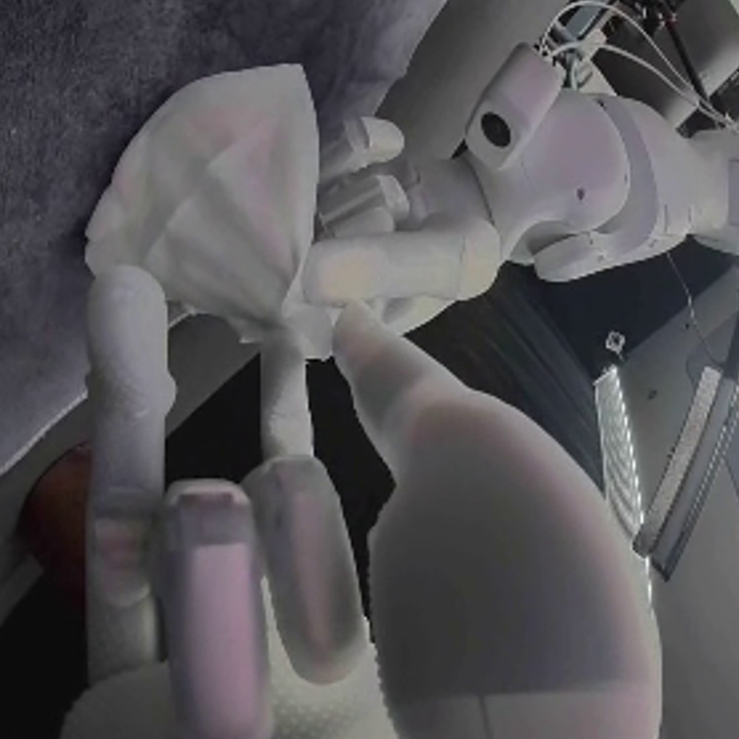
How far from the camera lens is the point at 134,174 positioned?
0.11 m

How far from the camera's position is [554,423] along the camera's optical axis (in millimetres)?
1761

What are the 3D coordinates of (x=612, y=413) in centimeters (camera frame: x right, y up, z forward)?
(169.9, -18.2, 216.4)

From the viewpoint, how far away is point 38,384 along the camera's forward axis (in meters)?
0.14

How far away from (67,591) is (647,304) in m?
3.11

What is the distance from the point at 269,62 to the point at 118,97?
0.08 m

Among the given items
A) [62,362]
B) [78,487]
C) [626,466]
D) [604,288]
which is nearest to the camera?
[62,362]

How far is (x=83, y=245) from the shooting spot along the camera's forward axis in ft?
0.41

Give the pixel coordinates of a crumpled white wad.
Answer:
[216, 198]

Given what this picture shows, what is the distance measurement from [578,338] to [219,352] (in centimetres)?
269.4

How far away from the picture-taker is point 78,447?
200 millimetres

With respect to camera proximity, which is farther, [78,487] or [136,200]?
[78,487]

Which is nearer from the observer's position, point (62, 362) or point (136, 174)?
point (136, 174)

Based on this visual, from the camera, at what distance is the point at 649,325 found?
2.24m

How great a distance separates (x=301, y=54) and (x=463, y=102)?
1.269ft

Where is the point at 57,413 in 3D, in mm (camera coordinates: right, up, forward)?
(-184, -12, 161)

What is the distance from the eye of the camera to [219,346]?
1.157ft

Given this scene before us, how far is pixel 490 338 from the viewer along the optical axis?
70.09 inches
